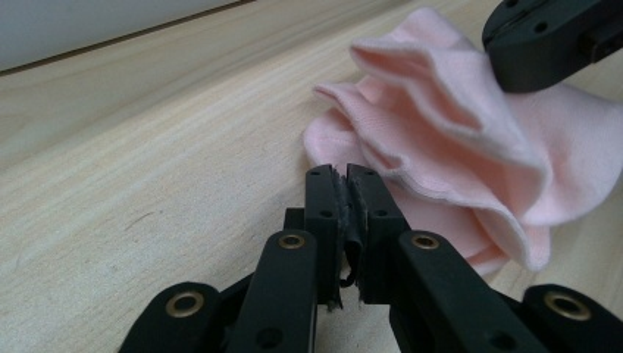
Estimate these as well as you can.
<question>Determine whether the cloth seen at [454, 138] is located at a distance greater than 4.7 cm from the camera.
[a] No [b] Yes</question>
<answer>b</answer>
<question>Between the point at [206, 187] and the cloth seen at [454, 138], what's the distance?
[a] 8.1 cm [b] 12.4 cm</question>
<answer>a</answer>
<question>Which is at a greater distance from the camera, the point at [376, 174] or the point at [572, 284]?
[a] the point at [572, 284] [b] the point at [376, 174]</question>
<answer>a</answer>
<question>How far off is the point at [391, 63] from whoever took this picture?
[a] 9.7 cm [b] 18.8 cm</question>
<answer>a</answer>
<question>Distance of the point at [448, 131] from camera < 4 cm?
[a] Yes [b] No</question>
<answer>b</answer>
